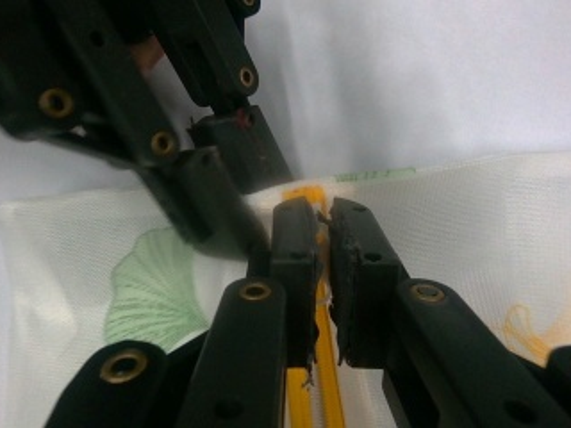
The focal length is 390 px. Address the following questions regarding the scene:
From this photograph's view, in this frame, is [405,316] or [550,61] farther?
[550,61]

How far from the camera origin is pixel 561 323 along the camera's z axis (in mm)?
129

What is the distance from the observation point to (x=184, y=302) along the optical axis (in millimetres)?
121

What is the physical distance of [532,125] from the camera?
0.505ft

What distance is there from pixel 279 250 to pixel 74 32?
0.061m

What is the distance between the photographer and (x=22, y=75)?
75mm

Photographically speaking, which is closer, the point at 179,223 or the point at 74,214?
the point at 179,223

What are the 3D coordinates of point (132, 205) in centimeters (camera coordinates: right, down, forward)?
(-5.4, -0.3, 13.7)

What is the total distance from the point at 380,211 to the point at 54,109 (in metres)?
0.095

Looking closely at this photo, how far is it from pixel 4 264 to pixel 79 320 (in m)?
0.033

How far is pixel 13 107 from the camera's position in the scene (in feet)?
0.245

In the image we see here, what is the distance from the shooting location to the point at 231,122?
0.388 feet

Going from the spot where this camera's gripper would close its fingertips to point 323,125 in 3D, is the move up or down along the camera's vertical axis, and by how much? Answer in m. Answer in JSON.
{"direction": "up", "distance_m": 0.041}

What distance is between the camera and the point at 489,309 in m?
0.130

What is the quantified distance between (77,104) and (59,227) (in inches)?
2.68

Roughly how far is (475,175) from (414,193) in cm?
2.7

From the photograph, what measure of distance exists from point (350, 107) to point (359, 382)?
10.1 centimetres

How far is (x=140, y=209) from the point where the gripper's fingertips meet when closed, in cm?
6.4

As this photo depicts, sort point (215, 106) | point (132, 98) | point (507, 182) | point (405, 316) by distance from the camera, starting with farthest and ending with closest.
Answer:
point (507, 182)
point (215, 106)
point (132, 98)
point (405, 316)

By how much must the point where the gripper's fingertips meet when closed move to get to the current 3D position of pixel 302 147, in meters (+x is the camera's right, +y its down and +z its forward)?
(-0.001, -0.032, 0.036)

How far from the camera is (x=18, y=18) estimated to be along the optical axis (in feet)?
0.246

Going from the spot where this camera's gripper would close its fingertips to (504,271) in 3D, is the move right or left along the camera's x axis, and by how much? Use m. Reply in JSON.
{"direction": "right", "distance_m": 0.068}

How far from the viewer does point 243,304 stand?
6.5 cm

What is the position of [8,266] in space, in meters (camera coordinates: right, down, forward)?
(-0.095, 0.018, 0.130)

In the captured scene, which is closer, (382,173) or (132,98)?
(132,98)

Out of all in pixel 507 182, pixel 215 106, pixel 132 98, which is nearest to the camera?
pixel 132 98

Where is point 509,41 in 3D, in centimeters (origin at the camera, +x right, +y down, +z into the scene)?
(9.6, -7.4, 16.7)
